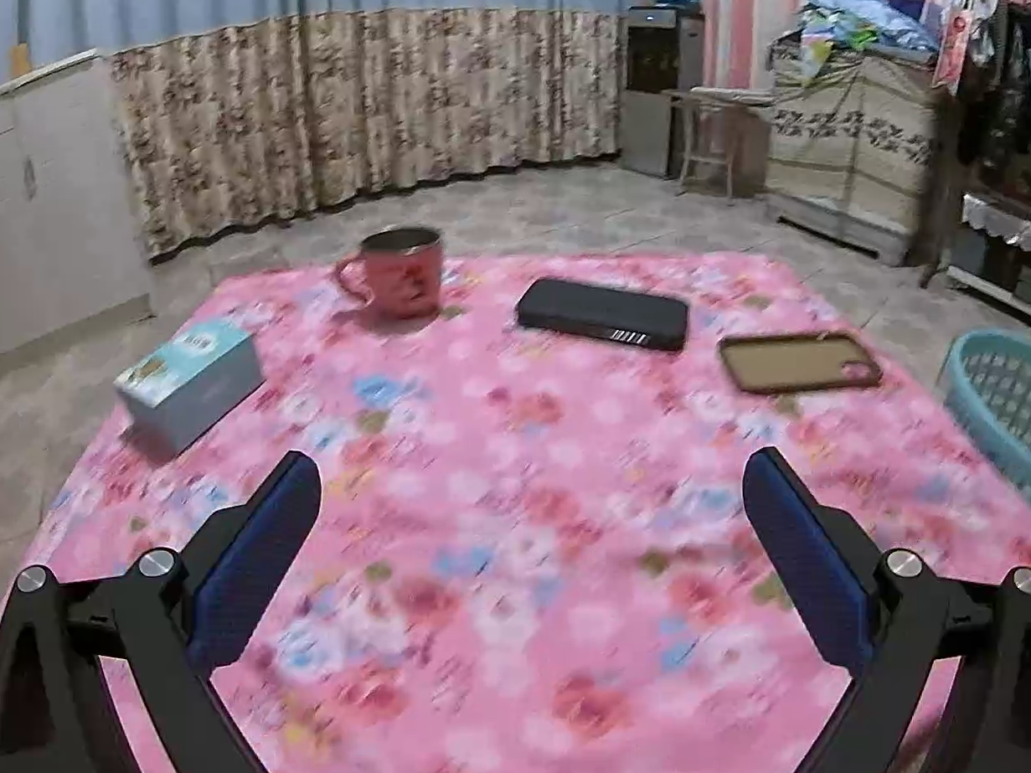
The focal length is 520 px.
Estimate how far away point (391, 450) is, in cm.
32.5
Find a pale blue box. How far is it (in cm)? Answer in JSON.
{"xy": [190, 386], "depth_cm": 31.1}
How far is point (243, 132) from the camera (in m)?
1.940
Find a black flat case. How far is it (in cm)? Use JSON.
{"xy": [600, 315], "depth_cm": 45.9}
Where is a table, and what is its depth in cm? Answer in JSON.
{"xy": [529, 616], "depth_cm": 21.9}
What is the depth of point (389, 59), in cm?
222.6
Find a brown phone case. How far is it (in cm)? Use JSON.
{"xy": [801, 363], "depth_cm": 40.5}
